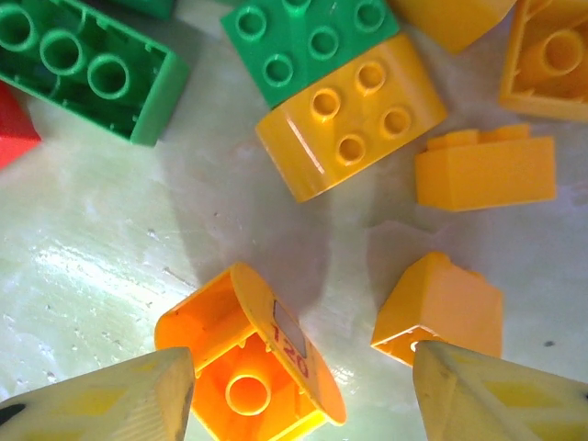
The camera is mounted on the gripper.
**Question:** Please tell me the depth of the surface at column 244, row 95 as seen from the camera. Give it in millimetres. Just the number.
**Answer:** 132

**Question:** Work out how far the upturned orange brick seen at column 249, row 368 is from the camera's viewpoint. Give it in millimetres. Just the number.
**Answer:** 104

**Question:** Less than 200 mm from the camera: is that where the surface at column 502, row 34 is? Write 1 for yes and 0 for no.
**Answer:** 1

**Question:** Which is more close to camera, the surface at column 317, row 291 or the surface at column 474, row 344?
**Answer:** surface at column 474, row 344

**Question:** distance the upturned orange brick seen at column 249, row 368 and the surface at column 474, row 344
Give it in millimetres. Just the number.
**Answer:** 72

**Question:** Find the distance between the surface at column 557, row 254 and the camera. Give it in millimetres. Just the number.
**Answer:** 140

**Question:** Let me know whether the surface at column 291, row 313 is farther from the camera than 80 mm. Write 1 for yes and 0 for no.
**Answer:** 1

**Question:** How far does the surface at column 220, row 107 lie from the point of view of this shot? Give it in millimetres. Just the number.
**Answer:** 133

